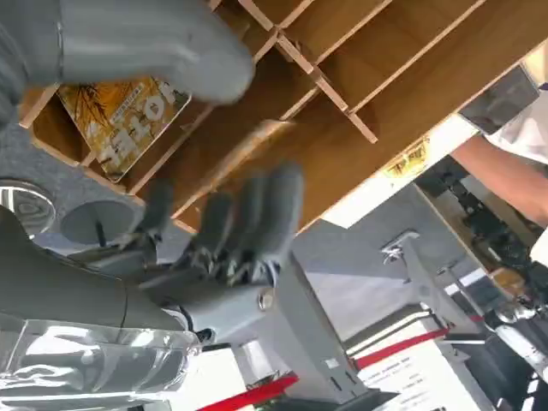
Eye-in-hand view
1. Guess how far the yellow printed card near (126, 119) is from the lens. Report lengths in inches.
6.0 in
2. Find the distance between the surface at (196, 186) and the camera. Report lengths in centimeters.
18.3 cm
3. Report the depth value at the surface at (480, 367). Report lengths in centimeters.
524.0 cm
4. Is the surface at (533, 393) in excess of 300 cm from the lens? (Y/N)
Y
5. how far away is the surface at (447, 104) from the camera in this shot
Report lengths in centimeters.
18.3 cm
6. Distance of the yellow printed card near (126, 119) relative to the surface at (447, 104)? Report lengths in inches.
5.8 in
